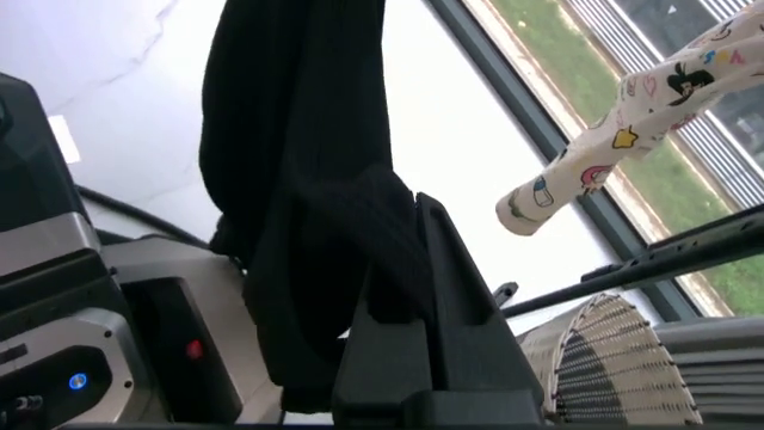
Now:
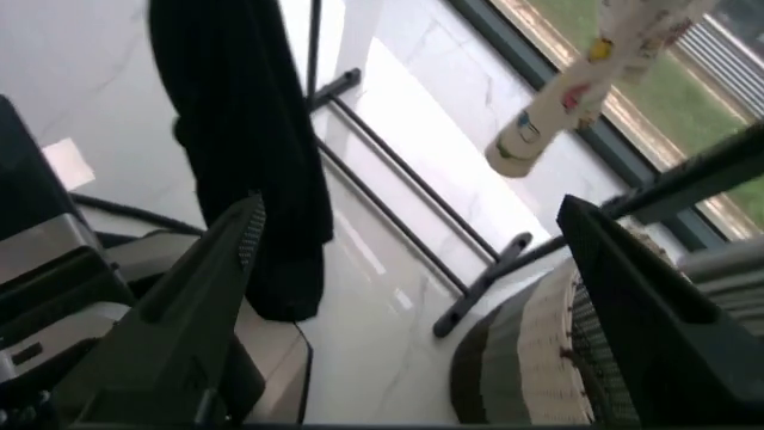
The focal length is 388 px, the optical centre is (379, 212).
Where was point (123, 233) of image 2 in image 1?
[117, 231]
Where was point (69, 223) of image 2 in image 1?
[76, 223]
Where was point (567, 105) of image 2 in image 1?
[585, 181]
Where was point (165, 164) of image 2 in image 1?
[168, 165]
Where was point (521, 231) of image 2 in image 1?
[508, 281]
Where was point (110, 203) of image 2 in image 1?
[105, 198]
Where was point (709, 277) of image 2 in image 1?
[681, 348]
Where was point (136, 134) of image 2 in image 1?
[143, 131]
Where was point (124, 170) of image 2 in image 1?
[125, 166]
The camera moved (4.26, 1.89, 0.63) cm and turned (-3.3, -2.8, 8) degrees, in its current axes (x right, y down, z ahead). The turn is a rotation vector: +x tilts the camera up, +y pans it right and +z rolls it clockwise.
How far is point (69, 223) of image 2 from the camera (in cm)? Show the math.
In image 1: (76, 223)
Lens distortion: small
With the camera's turn undone = (76, 223) rotated by (3.3, 2.8, -8) degrees = (109, 240)
Disparity in x = 109 - 69 = 40 px
Pixels from centre = 109 - 379 = -270 px
Depth = (focal length * move right - pixels from centre * move ahead) / disparity = (388 * 4.26 - (-270) * 0.63) / 40 = (1652.88 - (-170.1)) / 40 = 1822.98 / 40 = 45.6 cm
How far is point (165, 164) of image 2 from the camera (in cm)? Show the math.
In image 1: (168, 165)
Lens distortion: small
With the camera's turn undone = (168, 165) rotated by (3.3, 2.8, -8) degrees = (185, 172)
Disparity in x = 185 - 165 = 20 px
Pixels from centre = 185 - 379 = -194 px
Depth = (focal length * move right - pixels from centre * move ahead) / disparity = (388 * 4.26 - (-194) * 0.63) / 20 = (1652.88 - (-122.22)) / 20 = 1775.1 / 20 = 88.8 cm
